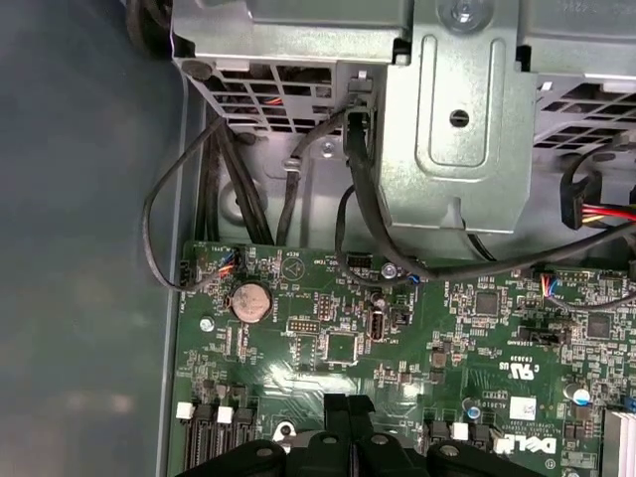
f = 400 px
Operator: Does the metal drive cage seen at (457, 130) appear closer to the camera than pixel (246, 288) in this picture? Return a boolean.
Robot: true
Operator: Need depth of pixel (441, 319) from the camera. Answer in inches.
Robot: 8.1 in
Operator: What's the depth of pixel (467, 62) in this frame? Answer in inches.
Robot: 5.0 in
Operator: Let me know the depth of pixel (368, 435). Answer in inches.
Robot: 4.3 in
Operator: How far away from the viewer does pixel (231, 38) sit? Answer in inches.
Robot: 5.2 in
Operator: Tell me which of pixel (520, 102) and pixel (165, 148) sits nearer to the lens.
Robot: pixel (520, 102)
